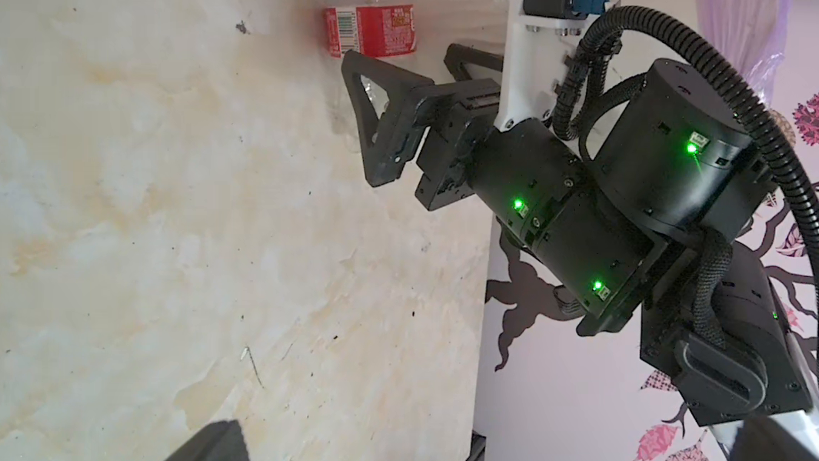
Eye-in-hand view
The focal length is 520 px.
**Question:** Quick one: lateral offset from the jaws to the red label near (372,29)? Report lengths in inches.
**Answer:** left by 2.8 in

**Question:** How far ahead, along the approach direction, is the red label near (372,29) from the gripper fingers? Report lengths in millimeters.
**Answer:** 280 mm

